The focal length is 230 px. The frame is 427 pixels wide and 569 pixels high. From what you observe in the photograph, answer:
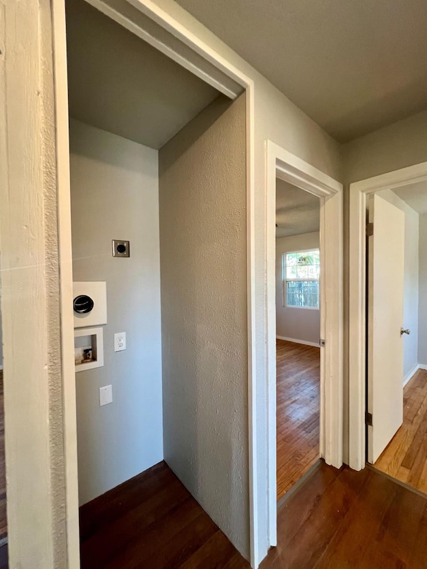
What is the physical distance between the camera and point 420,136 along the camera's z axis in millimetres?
1329

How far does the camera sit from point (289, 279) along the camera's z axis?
538cm

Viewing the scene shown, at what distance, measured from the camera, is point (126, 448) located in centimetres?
156

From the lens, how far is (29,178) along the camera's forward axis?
0.51 metres

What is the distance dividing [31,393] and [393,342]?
2.40 m

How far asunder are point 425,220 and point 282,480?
398cm

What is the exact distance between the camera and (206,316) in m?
1.28

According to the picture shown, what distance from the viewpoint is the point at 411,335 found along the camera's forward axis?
10.8 feet

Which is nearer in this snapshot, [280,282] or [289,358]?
[289,358]

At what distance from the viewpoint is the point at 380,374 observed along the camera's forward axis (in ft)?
5.64

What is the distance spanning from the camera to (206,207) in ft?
4.14

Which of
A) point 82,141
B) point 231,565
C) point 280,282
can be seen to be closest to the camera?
point 231,565

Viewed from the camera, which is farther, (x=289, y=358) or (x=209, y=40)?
(x=289, y=358)

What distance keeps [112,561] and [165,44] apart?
229 centimetres

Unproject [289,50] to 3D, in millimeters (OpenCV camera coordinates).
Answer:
(321, -995, 958)

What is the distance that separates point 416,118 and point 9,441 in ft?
7.49

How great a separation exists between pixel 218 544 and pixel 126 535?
512 mm

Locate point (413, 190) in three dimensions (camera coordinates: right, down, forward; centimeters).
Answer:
(212, -99, 240)

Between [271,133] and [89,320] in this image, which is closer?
[271,133]

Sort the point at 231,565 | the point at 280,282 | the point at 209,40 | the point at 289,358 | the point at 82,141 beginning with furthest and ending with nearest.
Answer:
the point at 280,282
the point at 289,358
the point at 82,141
the point at 231,565
the point at 209,40

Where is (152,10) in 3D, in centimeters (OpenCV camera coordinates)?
(-19, -86, 71)

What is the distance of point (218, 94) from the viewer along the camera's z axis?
3.78 ft

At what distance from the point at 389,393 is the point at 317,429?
705mm
